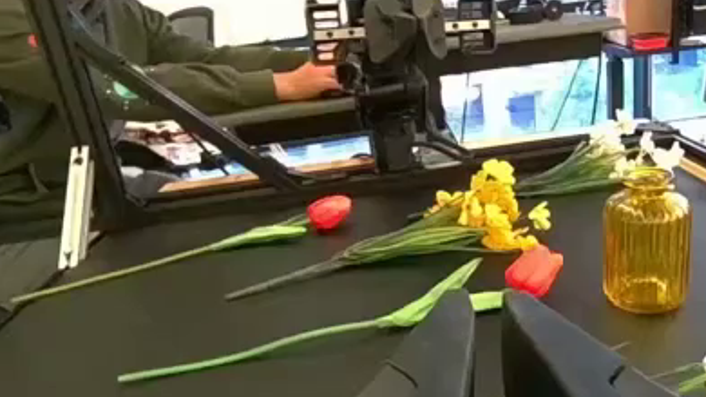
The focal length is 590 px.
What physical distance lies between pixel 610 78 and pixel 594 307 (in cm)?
251.4

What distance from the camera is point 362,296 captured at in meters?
0.499

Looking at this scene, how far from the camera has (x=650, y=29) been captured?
2.188m

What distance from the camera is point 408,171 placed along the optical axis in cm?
75.6

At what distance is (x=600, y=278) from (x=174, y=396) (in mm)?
328

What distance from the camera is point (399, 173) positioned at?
2.476ft

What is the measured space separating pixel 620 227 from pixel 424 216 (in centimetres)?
24.8

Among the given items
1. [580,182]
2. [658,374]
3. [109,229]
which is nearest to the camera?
[658,374]

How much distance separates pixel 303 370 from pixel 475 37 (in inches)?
13.59

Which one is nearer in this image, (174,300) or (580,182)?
(174,300)

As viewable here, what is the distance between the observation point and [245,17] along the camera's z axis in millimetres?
3417

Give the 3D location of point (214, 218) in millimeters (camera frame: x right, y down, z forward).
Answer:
(-166, 25, 761)

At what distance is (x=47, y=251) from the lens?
0.806 m

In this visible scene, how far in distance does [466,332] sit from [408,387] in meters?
0.019

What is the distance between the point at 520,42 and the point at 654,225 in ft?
2.453

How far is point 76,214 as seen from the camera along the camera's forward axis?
75.5cm

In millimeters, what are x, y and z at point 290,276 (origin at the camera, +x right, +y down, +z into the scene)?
(-54, 71, 550)

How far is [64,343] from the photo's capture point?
0.513 m

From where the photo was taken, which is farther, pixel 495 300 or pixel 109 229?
pixel 109 229

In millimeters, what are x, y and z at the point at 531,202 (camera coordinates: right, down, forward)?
(199, 4, 638)

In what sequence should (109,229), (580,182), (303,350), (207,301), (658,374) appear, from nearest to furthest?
(658,374)
(303,350)
(207,301)
(580,182)
(109,229)

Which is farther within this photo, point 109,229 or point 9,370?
point 109,229

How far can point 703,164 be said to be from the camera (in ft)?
2.129
